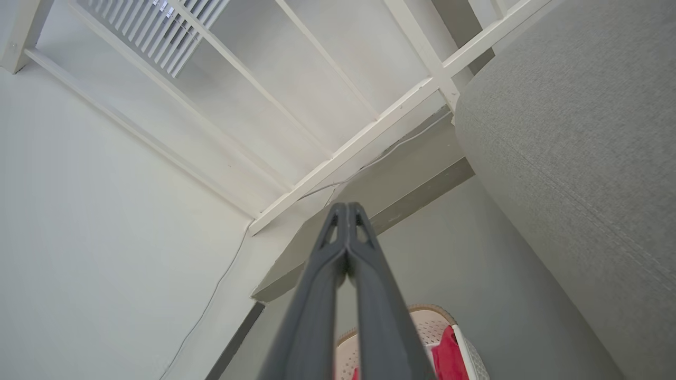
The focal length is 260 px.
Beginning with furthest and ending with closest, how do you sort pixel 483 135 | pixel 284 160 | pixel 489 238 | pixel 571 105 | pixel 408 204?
1. pixel 284 160
2. pixel 408 204
3. pixel 489 238
4. pixel 483 135
5. pixel 571 105

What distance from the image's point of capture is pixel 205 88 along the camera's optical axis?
3.021 feet

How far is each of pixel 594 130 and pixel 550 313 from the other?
34.6 centimetres

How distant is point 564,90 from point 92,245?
1098mm

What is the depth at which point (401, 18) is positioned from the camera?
62.3 centimetres

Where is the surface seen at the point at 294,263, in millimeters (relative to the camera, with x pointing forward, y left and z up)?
(938, 156, -270)

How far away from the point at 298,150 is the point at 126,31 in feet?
2.090

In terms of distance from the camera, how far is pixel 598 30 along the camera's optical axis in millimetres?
242

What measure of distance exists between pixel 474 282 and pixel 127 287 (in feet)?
3.214

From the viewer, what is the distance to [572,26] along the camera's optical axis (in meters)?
0.275

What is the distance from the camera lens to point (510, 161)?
0.280 m

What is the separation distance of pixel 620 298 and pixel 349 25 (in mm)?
924

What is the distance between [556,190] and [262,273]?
100.2 cm

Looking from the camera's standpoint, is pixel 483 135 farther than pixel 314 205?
No

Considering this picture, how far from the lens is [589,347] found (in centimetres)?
34.3

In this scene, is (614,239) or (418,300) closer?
(614,239)

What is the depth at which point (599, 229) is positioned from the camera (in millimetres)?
179

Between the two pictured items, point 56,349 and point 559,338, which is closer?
point 559,338

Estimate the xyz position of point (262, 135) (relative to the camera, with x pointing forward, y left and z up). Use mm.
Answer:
(1022, 299, 215)

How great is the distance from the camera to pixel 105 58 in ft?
2.465

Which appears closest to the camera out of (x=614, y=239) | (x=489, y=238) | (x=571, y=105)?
(x=614, y=239)

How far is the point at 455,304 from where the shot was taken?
0.518m

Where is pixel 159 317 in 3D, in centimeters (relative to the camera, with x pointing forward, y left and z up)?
(83.0, 58.9, -42.4)
